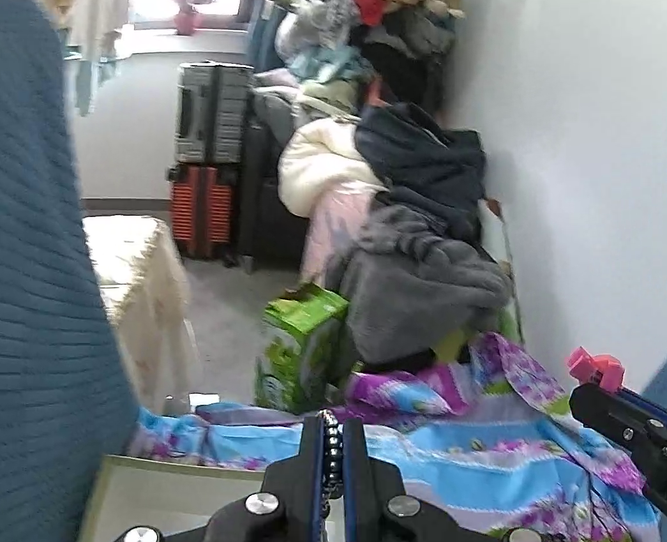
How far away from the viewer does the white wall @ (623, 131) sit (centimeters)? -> It's 60.6 centimeters away.
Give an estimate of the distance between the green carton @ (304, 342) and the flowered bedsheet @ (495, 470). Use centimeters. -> Roughly 46.2 centimeters in a straight line.
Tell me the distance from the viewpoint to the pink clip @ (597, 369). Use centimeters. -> The depth is 14.5 centimeters.
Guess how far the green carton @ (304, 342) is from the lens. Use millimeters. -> That's 802 millimeters.
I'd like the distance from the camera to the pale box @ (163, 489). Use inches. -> I'd say 12.7 inches.
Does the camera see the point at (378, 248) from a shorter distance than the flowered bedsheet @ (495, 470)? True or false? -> False
